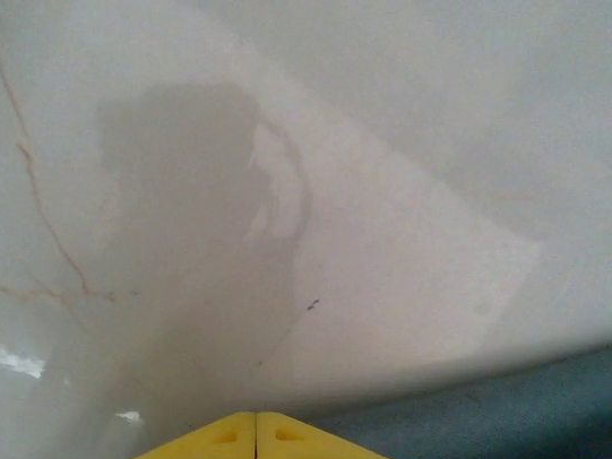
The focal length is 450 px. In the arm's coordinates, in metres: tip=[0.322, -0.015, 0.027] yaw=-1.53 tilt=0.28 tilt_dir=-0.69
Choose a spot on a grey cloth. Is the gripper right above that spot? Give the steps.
Grey cloth: pixel (515, 447)
Spot straight below the gripper: (249, 411)
Offset right in the image: about 0.062 m
Offset up in the image: about -0.012 m
Image right, in the arm's axes = (cos(yaw), sin(yaw)) = (cos(-1.53), sin(-1.53)) = (0.041, -0.999)
Image up, in the arm's axes = (-sin(yaw), cos(yaw)) = (0.999, 0.041)
Move = offset right * image right + offset up * image up = 0.062 * (0.041, -0.999) + (-0.012) * (0.999, 0.041) = (-0.009, -0.062) m
New position = tip + move = (0.322, -0.015) + (-0.009, -0.062) = (0.313, -0.077) m
Distance to move = sqrt((-0.009)^2 + (-0.062)^2) = 0.063 m
Lined up (within 0.02 m)? 0.063 >= 0.02, so no
